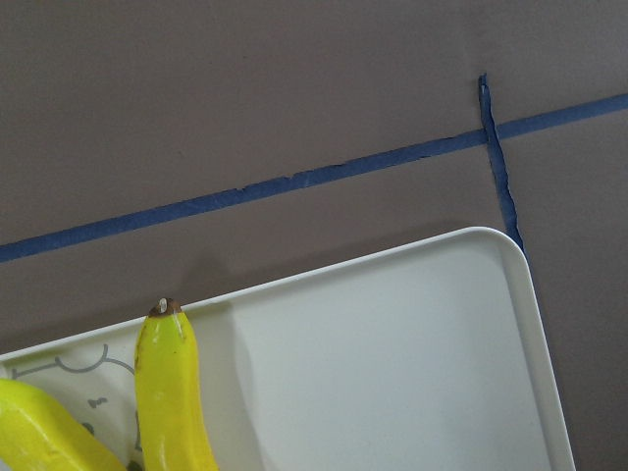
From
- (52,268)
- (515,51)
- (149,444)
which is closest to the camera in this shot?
(149,444)

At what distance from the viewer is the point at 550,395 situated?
0.980ft

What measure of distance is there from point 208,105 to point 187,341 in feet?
0.464

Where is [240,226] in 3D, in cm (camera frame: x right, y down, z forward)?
(-4.6, -0.7, 28.4)

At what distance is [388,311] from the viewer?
29.3cm

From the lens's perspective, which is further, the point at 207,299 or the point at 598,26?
the point at 598,26

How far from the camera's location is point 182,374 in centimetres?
24.8

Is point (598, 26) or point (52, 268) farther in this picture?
point (598, 26)

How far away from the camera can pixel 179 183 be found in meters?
0.279

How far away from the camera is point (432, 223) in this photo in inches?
11.62

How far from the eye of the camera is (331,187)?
0.288 meters

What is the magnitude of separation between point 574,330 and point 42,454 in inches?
13.06

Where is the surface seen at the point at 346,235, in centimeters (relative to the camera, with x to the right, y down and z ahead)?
(2.1, -0.1, 29.0)

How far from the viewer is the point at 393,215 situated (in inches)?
11.52

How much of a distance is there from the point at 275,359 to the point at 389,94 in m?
0.182

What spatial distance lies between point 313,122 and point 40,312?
202 millimetres

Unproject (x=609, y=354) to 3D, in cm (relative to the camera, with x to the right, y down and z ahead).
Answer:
(20.2, 8.0, 31.0)

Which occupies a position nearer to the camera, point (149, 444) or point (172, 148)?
point (149, 444)

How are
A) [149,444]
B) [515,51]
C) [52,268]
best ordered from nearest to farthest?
[149,444] → [52,268] → [515,51]

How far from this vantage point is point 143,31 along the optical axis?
10.82 inches

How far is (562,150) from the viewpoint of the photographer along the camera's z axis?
303mm

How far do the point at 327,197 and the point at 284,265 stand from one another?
0.166 ft

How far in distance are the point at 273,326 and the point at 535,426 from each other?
188mm
